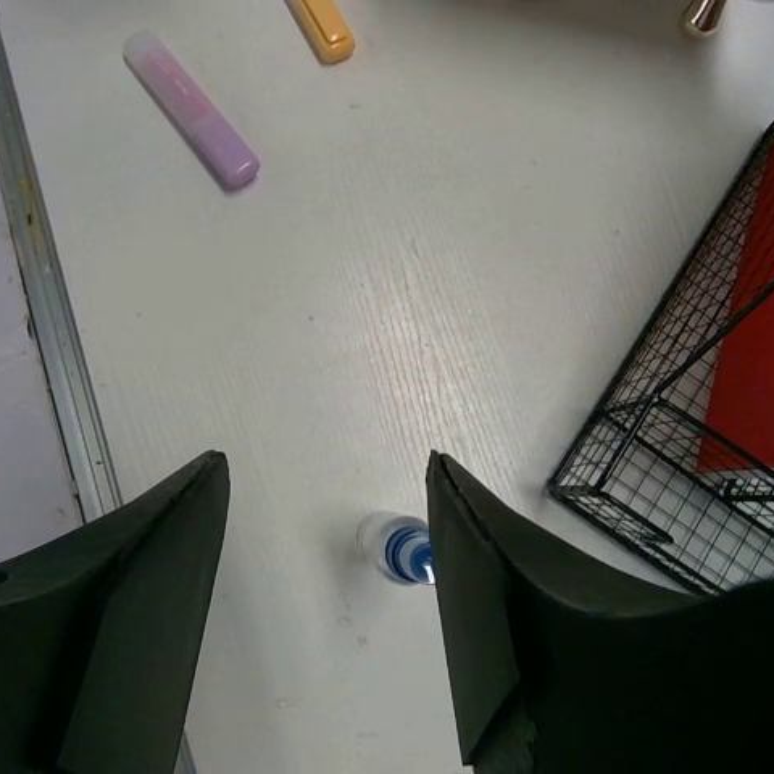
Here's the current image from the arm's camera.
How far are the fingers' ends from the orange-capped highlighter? 0.350m
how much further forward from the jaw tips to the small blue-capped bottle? 0.038m
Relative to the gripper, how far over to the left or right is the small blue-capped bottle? 0.023m to the right
